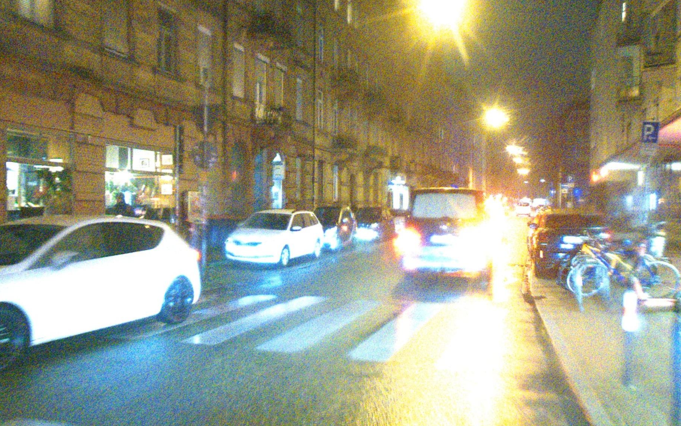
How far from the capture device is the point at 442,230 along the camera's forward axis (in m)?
12.2

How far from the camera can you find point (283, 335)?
7360 mm

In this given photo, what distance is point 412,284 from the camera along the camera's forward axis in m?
12.2

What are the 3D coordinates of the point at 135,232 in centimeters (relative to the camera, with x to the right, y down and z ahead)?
(-249, 22, 736)

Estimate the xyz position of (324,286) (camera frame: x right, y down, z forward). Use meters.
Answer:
(-0.30, 1.35, 11.62)

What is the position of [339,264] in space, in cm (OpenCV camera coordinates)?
(-1, 133, 1612)

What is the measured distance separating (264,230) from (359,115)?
2435 centimetres

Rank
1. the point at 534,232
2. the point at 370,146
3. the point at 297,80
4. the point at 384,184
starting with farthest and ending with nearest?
the point at 384,184 → the point at 370,146 → the point at 297,80 → the point at 534,232

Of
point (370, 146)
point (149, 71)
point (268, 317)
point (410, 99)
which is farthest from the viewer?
point (410, 99)

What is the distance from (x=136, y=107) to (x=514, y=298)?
39.8 feet

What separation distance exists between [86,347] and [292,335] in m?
2.32

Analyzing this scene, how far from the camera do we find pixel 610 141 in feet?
40.5

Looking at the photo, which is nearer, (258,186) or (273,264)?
(273,264)

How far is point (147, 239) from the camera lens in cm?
748

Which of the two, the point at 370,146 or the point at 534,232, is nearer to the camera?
the point at 534,232

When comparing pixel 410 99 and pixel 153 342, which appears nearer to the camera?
pixel 153 342

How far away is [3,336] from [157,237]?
7.96 feet

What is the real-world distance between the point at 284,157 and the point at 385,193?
1867 cm

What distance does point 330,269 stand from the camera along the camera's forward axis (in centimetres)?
1512

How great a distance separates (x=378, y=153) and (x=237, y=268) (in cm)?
2588

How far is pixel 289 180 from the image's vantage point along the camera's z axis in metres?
27.9

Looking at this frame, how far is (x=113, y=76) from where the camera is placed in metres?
16.4

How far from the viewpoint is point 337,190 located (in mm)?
35745
